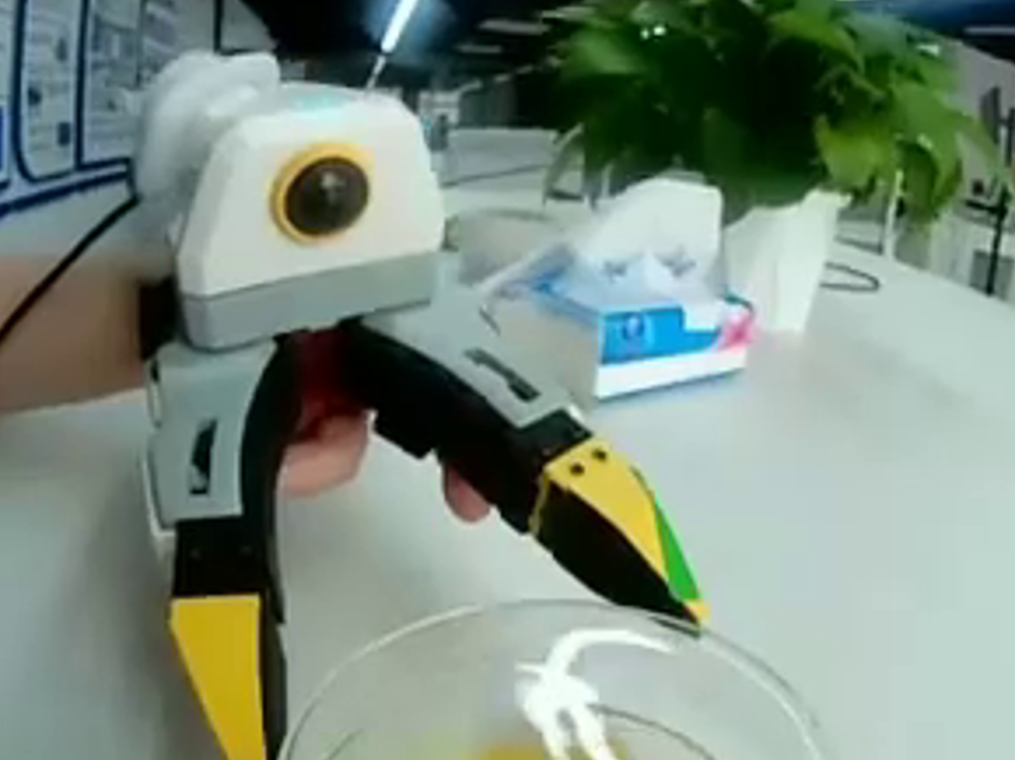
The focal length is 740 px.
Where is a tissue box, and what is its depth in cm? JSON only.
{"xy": [617, 344], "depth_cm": 40.5}
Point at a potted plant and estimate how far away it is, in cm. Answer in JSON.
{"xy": [778, 92], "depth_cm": 45.9}
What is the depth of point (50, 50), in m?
2.157
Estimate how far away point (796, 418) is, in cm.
42.7
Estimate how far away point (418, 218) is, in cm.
18.8
